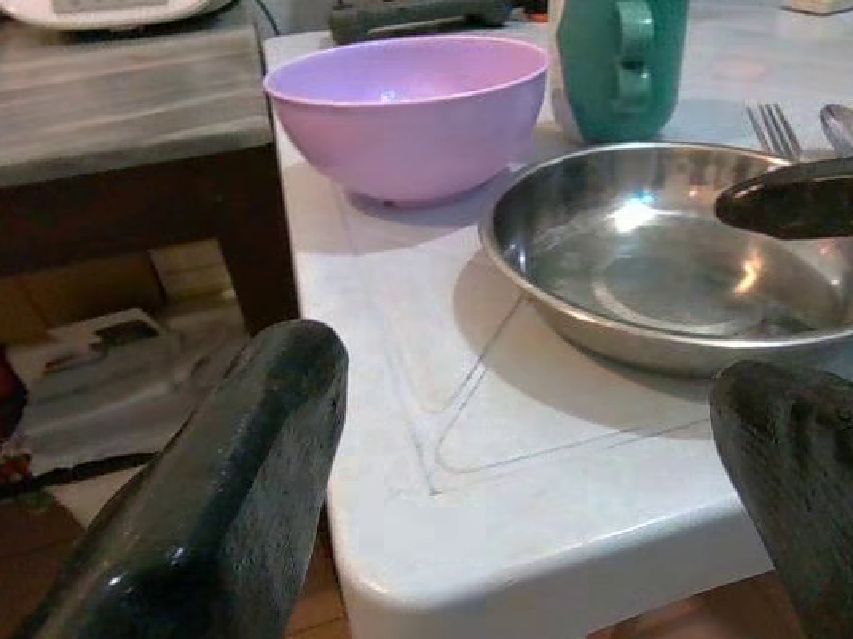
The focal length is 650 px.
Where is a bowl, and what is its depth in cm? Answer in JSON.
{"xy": [413, 120], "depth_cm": 27.7}
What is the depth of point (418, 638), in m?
0.163
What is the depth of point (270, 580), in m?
0.071
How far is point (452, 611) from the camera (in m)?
0.159
